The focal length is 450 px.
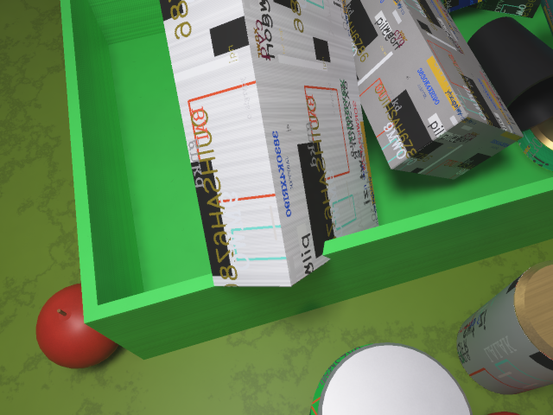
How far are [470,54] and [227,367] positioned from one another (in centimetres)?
33.9

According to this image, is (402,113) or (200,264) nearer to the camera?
(402,113)

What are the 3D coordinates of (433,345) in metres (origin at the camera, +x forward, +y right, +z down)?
(0.373, 0.130, 0.114)

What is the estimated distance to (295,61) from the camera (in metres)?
0.279

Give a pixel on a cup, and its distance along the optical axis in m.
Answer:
(517, 69), 0.383 m

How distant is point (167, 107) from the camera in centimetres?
50.8

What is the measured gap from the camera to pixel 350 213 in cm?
33.2

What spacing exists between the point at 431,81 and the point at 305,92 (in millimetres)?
101

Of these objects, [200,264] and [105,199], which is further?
[200,264]

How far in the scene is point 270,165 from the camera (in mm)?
244

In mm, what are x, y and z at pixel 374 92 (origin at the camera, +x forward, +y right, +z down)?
(360, 79, -93)

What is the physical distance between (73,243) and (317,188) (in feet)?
0.884

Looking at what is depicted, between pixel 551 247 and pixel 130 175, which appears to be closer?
pixel 551 247

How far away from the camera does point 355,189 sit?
34.4cm

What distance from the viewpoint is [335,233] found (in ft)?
1.007

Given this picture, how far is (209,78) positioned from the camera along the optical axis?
25.4 cm

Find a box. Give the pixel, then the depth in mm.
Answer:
[425, 88], 326 mm

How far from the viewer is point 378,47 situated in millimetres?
360

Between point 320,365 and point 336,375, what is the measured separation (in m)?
0.129
